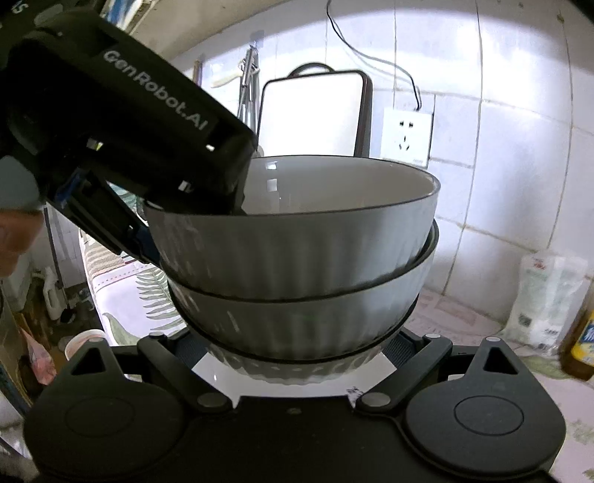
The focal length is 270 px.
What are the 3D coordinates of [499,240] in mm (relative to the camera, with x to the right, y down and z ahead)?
(320, -28, 346)

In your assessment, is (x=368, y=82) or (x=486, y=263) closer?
(x=486, y=263)

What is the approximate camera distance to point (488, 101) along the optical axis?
0.286 meters

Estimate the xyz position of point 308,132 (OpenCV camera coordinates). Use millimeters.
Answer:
(29, -248, 508)

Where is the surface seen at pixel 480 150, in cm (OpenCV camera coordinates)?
(28.1, -16.2, 32.5)

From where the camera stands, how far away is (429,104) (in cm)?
35.5

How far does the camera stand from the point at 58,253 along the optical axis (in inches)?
57.02

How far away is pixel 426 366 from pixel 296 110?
0.561 m

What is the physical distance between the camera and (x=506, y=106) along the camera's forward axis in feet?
0.877

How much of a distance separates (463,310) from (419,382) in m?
0.424

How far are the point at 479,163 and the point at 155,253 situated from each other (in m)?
0.431

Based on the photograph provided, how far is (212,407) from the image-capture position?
53mm

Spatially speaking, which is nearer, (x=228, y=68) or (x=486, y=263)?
(x=486, y=263)

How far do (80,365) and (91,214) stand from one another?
0.090 meters

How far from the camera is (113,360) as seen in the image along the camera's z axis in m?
0.065

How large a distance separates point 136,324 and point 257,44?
2.264 feet

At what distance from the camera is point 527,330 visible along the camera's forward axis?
0.941 feet

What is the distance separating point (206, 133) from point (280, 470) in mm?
77

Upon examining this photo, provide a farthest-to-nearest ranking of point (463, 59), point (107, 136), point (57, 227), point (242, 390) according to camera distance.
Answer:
point (57, 227) > point (463, 59) > point (242, 390) > point (107, 136)

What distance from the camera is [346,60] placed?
420 mm

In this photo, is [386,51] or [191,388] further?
[386,51]

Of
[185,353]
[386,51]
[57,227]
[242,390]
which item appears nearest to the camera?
[185,353]

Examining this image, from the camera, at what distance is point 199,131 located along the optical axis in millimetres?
63
